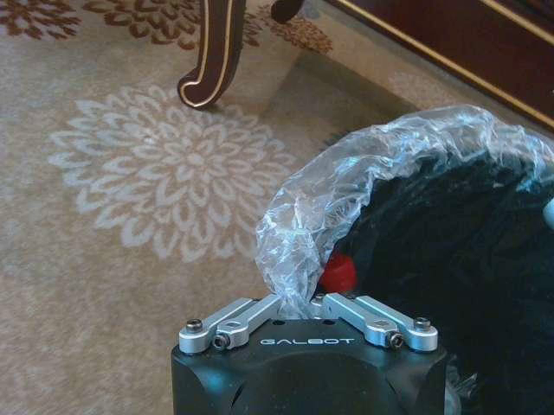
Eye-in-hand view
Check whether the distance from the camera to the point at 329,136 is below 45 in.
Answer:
Yes.
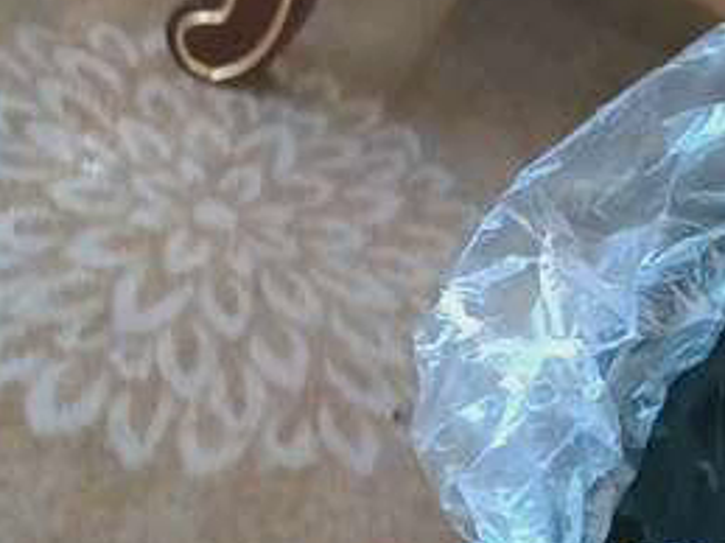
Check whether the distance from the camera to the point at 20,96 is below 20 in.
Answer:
No.
